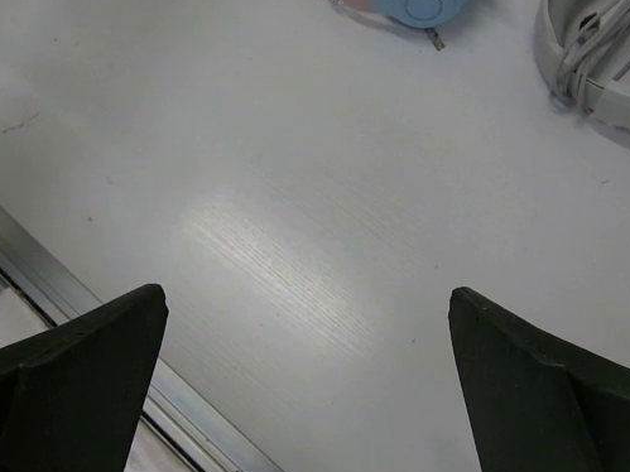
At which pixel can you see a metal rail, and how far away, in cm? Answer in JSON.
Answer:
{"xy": [61, 300], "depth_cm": 42.8}

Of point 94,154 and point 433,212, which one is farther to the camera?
point 94,154

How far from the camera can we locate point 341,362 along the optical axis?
1.256 feet

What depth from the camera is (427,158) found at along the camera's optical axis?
43.2cm

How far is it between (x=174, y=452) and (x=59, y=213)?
23.9cm

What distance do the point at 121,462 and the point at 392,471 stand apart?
279mm

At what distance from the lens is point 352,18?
492 mm

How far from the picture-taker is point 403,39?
47.6 cm

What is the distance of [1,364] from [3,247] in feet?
1.428

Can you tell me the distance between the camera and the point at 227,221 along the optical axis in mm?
434

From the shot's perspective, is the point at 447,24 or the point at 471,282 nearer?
the point at 471,282

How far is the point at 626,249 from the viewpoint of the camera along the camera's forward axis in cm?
38.6

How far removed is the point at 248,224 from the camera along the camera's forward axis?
1.413 ft

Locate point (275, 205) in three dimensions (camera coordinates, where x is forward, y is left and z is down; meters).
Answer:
(0.433, 0.034, -0.027)

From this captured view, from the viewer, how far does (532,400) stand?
0.089 metres

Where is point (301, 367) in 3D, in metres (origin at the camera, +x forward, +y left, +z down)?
(0.385, 0.011, 0.102)

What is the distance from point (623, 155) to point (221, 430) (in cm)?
39.9

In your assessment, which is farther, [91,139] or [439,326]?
[91,139]
